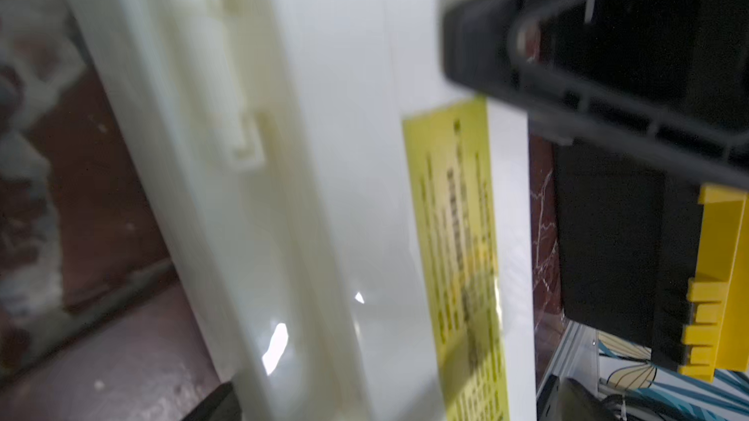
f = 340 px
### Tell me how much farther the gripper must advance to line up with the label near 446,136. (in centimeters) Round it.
Projected onto the approach axis, the distance from the fingertips to the label near 446,136 comes to 1 centimeter.

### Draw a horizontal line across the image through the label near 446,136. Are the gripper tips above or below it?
In the image, the gripper tips are below the label near 446,136.

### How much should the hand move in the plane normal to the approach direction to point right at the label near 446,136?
To center the label near 446,136 on the tool axis, the gripper moves 0.011 m to the right and 0.067 m up.

